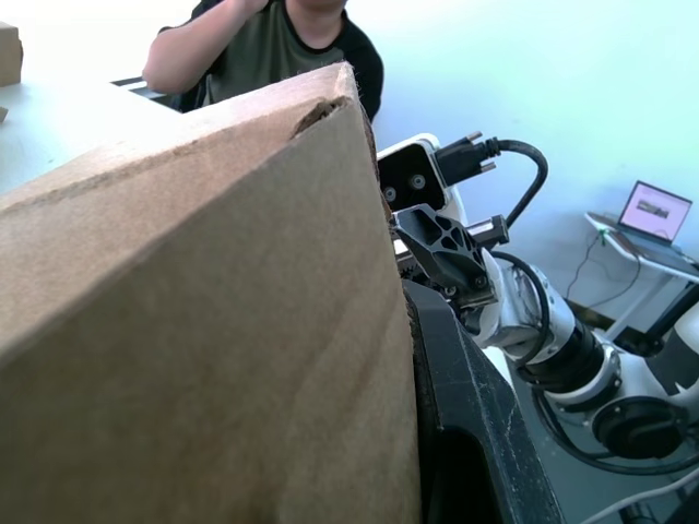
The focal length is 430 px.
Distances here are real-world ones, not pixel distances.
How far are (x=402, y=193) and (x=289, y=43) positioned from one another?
83.1cm

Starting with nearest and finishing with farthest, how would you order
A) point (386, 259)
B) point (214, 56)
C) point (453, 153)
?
1. point (386, 259)
2. point (453, 153)
3. point (214, 56)

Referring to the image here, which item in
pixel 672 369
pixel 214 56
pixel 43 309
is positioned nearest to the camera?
pixel 43 309

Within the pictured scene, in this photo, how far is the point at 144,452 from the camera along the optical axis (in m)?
0.04

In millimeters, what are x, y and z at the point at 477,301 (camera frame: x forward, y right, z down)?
(198, 59, 18)

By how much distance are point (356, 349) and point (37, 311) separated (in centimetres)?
3.7

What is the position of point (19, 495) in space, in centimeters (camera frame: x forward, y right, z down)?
(3.7, -2.9, 2.0)

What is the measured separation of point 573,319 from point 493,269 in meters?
0.15

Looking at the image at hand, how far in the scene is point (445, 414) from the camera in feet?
0.20

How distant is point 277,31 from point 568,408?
2.956 feet

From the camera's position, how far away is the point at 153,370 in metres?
0.04

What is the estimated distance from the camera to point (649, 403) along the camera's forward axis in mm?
318

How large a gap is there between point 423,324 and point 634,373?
1.115ft

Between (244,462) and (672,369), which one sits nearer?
(244,462)

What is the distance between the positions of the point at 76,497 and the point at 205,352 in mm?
16

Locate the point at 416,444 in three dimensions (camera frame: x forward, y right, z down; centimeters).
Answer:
(6.2, 1.0, 2.6)

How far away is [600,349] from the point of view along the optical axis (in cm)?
33.1

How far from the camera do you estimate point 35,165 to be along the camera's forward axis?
1.623 feet

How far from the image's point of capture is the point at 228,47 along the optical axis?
90.7cm

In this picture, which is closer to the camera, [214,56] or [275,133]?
[275,133]

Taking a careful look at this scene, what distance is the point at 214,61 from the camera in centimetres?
90.4

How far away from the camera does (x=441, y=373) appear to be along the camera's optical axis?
0.212 feet

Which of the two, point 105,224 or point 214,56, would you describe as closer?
point 105,224
